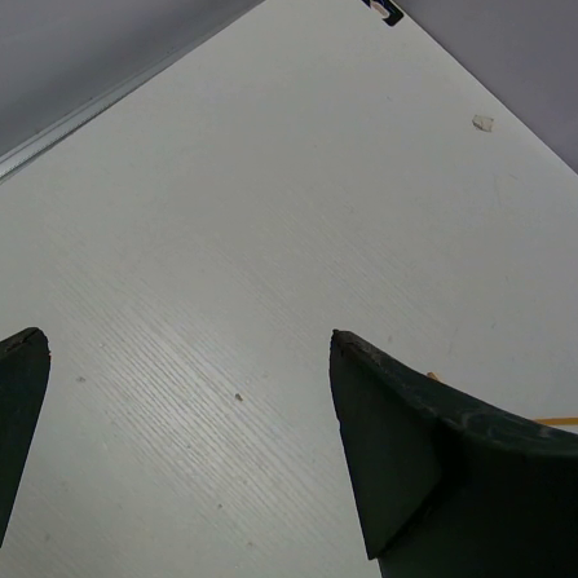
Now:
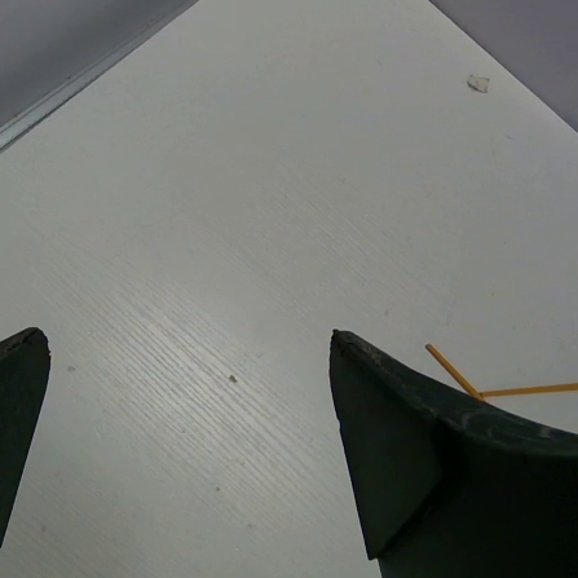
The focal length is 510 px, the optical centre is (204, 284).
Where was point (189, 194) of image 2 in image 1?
[203, 215]
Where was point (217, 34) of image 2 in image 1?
[235, 64]
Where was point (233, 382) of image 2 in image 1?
[239, 400]
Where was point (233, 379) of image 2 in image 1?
[239, 397]
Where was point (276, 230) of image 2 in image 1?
[285, 254]
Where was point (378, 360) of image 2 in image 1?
on the gripper
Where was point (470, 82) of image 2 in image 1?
[475, 121]
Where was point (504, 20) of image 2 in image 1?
[509, 64]
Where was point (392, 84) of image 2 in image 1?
[401, 119]
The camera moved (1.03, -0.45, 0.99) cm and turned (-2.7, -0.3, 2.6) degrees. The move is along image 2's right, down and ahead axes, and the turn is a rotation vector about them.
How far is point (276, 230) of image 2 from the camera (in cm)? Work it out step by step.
Match in image 1: (285, 254)
Lens distortion: small
Corrected for the turn = (285, 254) rotated by (2.7, 0.3, -2.6) degrees = (286, 226)
Disparity in x = 286 - 276 = 10 px
Pixels from centre = 286 - 204 = 82 px
Depth = (focal length × move right - pixels from centre × move ahead) / disparity = (510 × 1.03 - 82 × 0.99) / 10 = (525.3 - 81.18) / 10 = 444.12 / 10 = 44.4 cm
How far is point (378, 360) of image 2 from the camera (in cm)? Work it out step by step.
Match in image 1: it moves with the camera, so can't triangulate
Depth ≈ 11.4 cm
